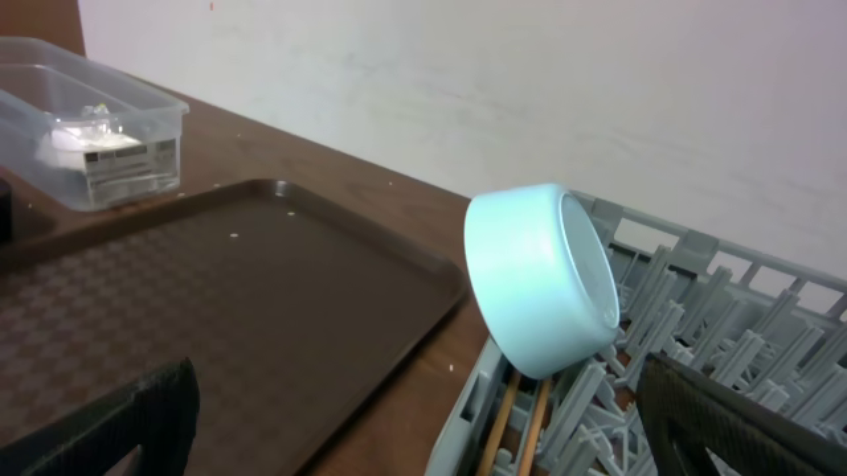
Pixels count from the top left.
axial distance tip to the chopsticks located at (534, 426) (cm) ... 13.3
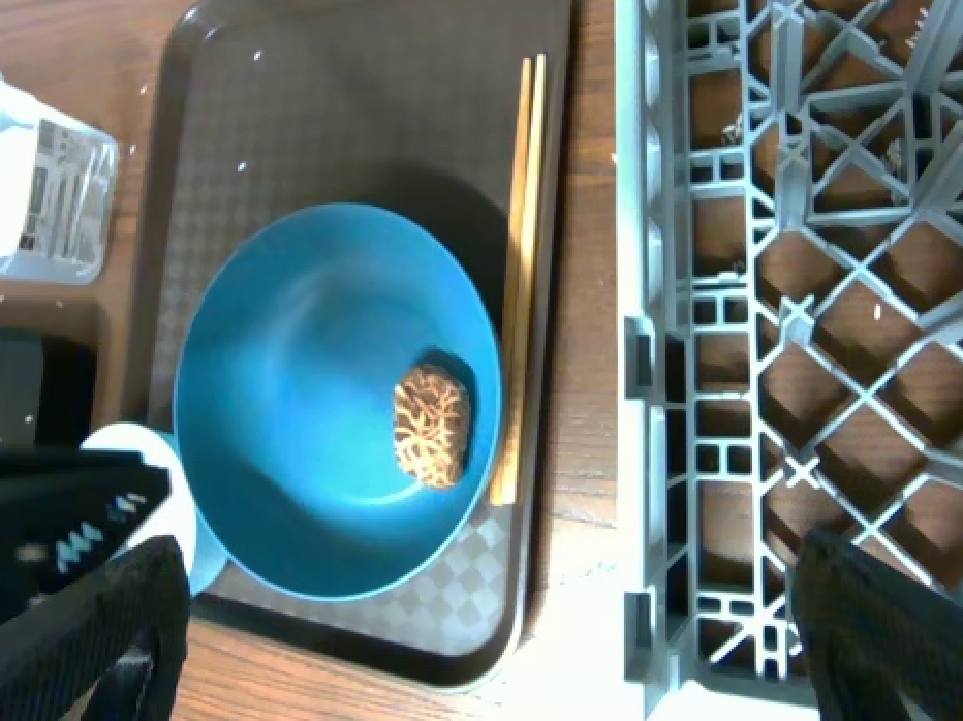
axial distance tip to the plate located at (306, 424) (cm) ... 27.2
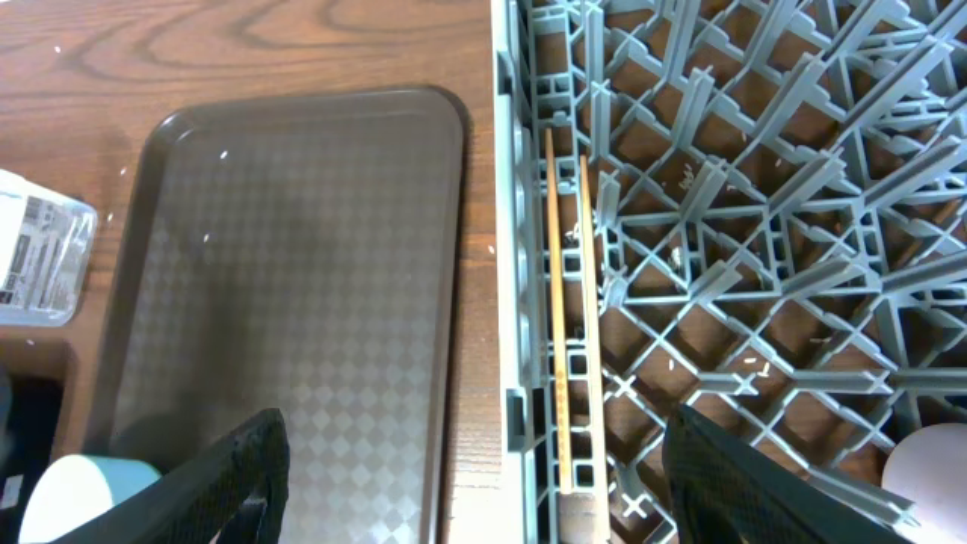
axial distance tip to the chopsticks located at (558, 302) (cm) ... 21.1
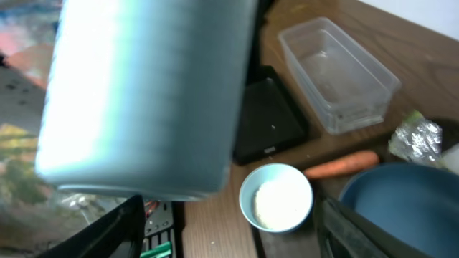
axial distance tip to the carrot located at (341, 165) (cm) ... 27.4
